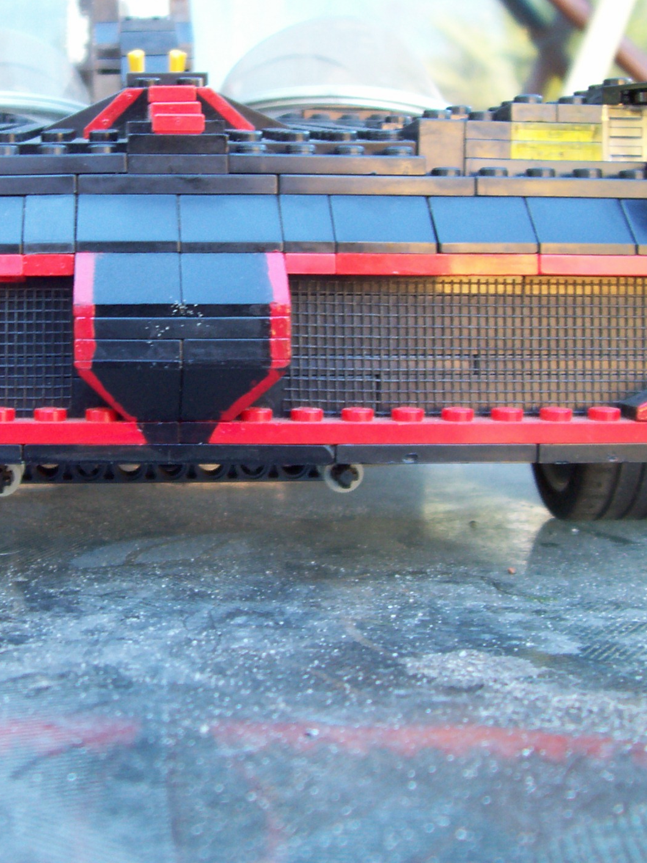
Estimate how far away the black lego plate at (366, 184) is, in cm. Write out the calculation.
Opposite edges: (278, 184), (474, 184)
Actual size ≈ 3.2 cm
Size in the image = 474 − 278 = 196 px
Focal length ≈ 1380 px
Distance = focal length × actual size / size in the image = 1380 × 3.2 / 196 = 22.5 cm
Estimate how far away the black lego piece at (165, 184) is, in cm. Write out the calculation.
Opposite edges: (77, 184), (278, 184)
Actual size ≈ 3.3 cm
Size in the image = 278 − 77 = 201 px
Distance = focal length × actual size / size in the image = 1380 × 3.3 / 201 = 22.7 cm
